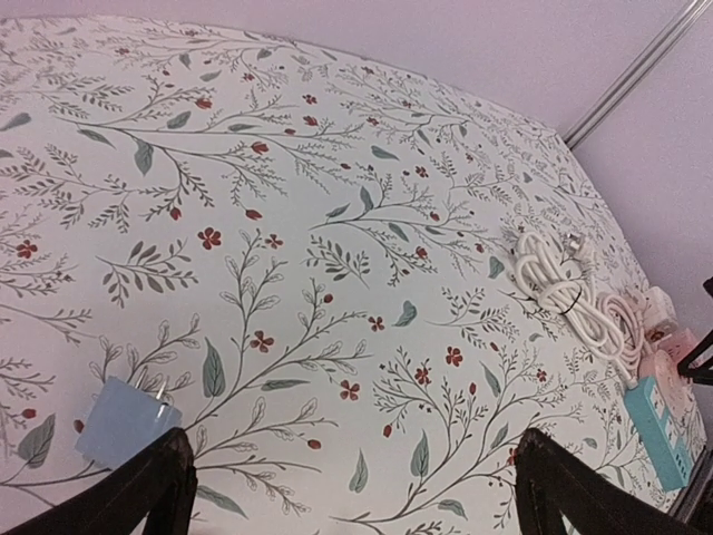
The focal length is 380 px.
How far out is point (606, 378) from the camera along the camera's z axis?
1.152 ft

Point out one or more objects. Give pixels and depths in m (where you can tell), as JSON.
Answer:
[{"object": "small blue plug", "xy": [125, 421], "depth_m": 0.143}, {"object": "bundled white cord", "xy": [558, 284]}, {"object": "teal strip", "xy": [668, 429]}]

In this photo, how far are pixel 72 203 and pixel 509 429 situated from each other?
0.362 m

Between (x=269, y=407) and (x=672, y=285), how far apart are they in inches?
29.47

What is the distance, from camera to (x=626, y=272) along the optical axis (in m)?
0.519

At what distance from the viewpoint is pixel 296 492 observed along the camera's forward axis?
0.182 m

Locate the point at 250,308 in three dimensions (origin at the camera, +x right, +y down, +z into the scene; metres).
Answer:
(-0.065, 0.029, 0.231)

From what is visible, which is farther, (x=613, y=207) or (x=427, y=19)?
(x=613, y=207)

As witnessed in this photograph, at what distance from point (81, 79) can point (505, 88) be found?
642mm

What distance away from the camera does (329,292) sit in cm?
26.2

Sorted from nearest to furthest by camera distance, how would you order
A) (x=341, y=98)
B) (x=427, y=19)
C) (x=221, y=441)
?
(x=221, y=441)
(x=341, y=98)
(x=427, y=19)

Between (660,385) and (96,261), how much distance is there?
58.2 cm

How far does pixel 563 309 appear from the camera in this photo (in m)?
0.358

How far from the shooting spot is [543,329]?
0.341 m

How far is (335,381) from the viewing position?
229mm

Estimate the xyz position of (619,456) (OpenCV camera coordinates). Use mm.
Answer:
(283, 207, 298)

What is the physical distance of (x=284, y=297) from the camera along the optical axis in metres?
0.246

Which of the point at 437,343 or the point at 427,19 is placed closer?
the point at 437,343
